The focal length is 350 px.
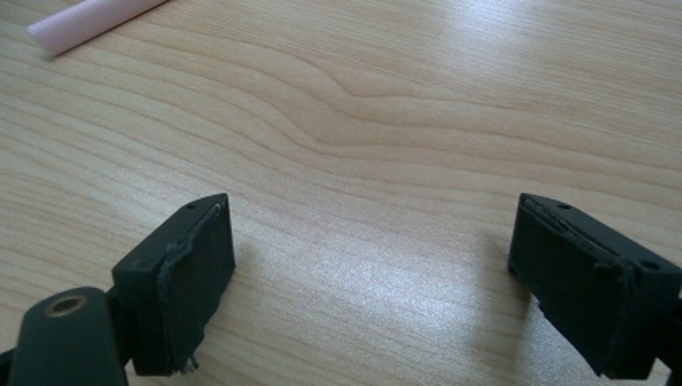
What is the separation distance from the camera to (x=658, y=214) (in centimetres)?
11.1

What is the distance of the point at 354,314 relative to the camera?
9.7 centimetres

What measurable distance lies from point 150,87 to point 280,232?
0.08 meters

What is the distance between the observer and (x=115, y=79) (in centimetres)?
14.1

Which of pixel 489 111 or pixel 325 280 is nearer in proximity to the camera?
pixel 325 280

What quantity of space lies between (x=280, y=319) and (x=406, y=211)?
5.0cm

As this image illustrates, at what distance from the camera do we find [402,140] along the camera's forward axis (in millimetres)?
125

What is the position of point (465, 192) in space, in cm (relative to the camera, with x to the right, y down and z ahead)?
(4.1, 0.0, 11.5)

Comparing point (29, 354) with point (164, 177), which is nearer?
point (29, 354)

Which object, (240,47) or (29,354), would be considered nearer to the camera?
(29,354)

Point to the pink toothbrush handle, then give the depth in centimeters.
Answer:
(92,20), 15.0 centimeters

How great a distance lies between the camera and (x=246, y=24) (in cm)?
15.6

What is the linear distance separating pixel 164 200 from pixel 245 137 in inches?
1.36

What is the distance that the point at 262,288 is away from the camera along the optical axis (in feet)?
0.33

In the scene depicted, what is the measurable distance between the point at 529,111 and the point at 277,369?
0.12 metres

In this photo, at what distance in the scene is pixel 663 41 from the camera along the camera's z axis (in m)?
0.15

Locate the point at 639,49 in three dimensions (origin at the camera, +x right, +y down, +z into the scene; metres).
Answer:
(0.126, -0.061, 0.147)

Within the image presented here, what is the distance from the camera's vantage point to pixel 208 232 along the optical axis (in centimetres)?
7.6
